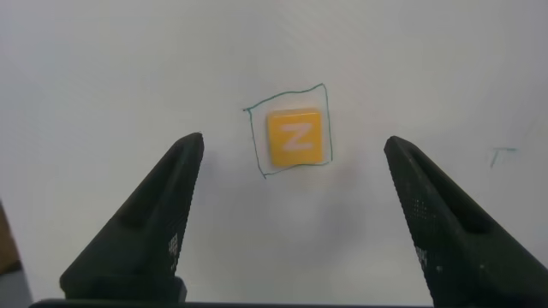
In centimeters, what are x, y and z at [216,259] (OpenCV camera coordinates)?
(-4.1, 7.5, 20.3)

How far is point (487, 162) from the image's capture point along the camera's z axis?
0.185m

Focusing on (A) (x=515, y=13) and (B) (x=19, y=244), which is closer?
(A) (x=515, y=13)

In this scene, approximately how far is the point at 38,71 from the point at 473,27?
246 mm

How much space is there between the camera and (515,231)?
0.205 m

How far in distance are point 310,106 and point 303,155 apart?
0.098 feet

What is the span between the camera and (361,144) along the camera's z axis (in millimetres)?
177

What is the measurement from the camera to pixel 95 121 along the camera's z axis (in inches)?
6.53

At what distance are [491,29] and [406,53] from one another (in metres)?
0.049

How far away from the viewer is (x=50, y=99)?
6.30 inches

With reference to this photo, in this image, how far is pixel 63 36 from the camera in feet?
0.487

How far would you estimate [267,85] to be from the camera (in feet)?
0.533

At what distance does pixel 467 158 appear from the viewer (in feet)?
0.602

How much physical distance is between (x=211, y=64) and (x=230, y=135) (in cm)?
4.3

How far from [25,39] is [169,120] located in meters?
0.084

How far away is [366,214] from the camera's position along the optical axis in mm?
195

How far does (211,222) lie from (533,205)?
231mm

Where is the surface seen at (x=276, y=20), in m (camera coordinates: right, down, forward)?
(0.002, -0.075, 0.150)

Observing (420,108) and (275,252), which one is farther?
(275,252)

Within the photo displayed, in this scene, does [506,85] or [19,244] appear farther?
[19,244]

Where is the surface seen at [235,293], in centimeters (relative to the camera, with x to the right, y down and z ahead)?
(-2.8, 10.5, 21.4)
